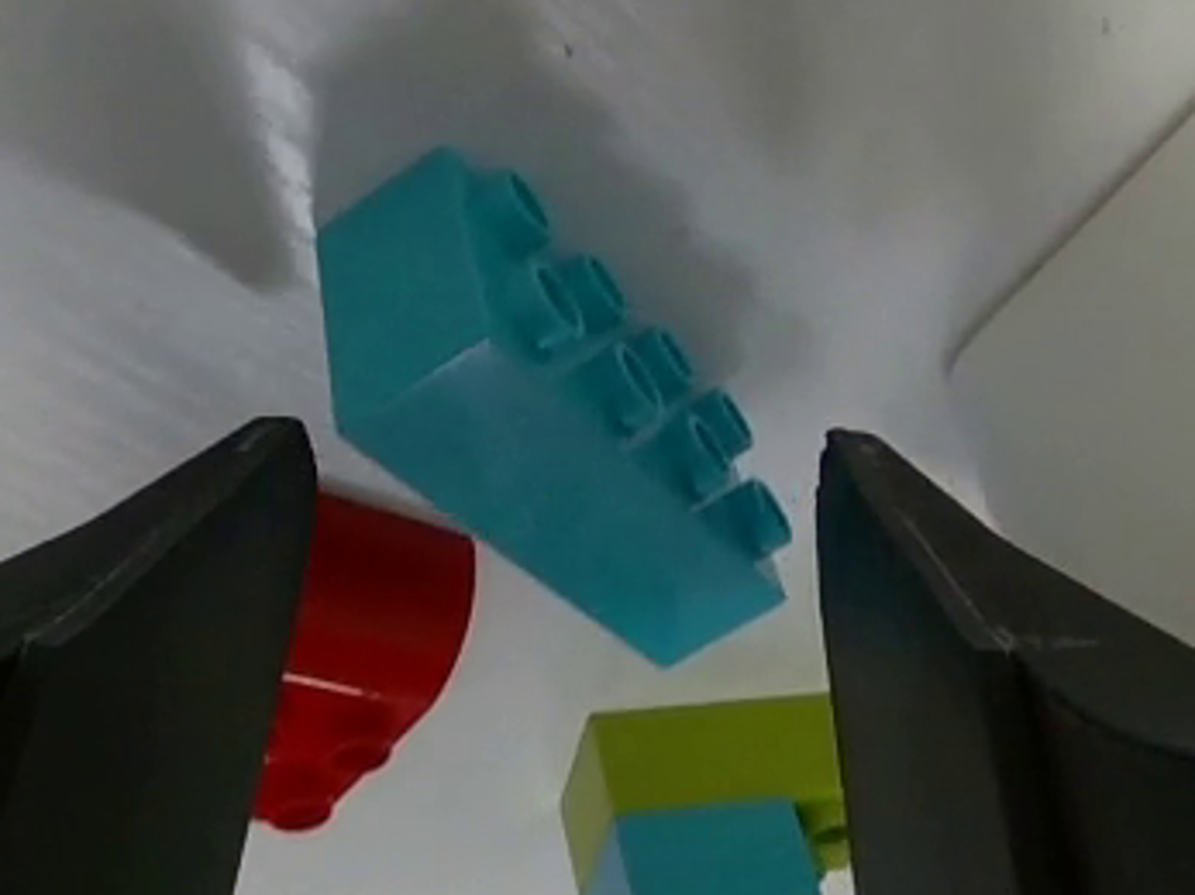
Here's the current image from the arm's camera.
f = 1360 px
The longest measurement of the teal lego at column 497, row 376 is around 6.9 cm.
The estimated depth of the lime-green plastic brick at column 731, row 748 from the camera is 23.3 cm.
